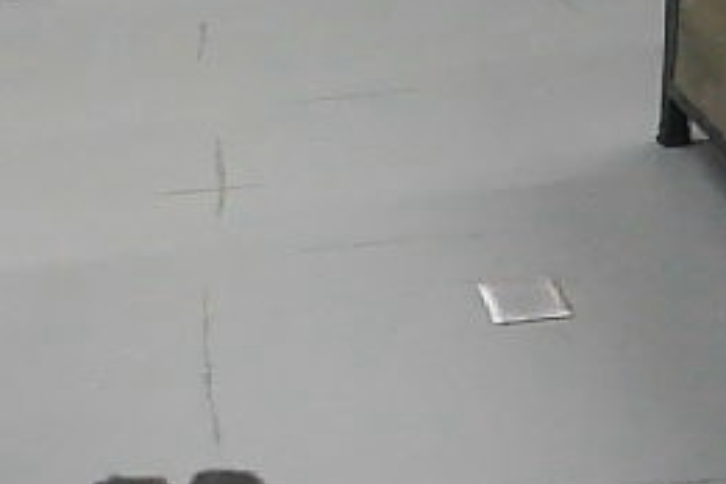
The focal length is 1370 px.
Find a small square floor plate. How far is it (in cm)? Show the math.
Location: (513, 299)
Edge pixels: (484, 304), (567, 297)
Apparent size = sqrt((567 - 484)**2 + (304 - 297)**2) = 83 px
Actual size ~ 11.9 cm
Depth = focal length * actual size / apparent size = 1370 * 11.9 / 83 = 196.4 cm
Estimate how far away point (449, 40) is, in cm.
308.6
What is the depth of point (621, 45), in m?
2.929
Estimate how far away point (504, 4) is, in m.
3.274
